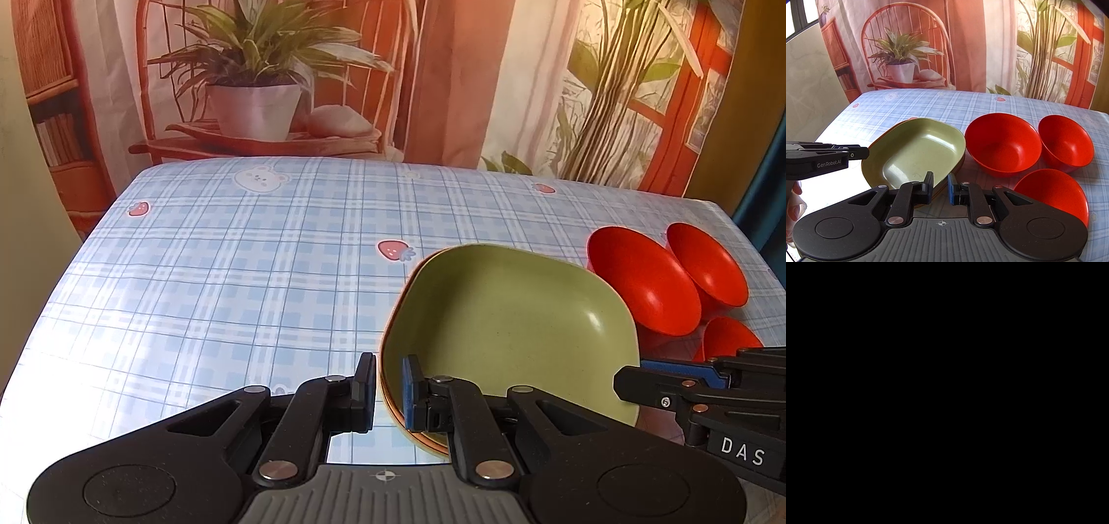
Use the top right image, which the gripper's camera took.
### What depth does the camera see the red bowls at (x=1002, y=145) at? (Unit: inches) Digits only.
10.3

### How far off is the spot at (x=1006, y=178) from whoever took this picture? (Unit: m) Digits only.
0.220

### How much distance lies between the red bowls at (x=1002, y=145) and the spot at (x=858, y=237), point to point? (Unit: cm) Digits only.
26.4

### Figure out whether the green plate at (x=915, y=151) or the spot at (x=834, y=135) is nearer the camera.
green plate at (x=915, y=151)

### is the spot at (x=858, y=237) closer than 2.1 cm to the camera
no

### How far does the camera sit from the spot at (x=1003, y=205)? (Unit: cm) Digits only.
6.7

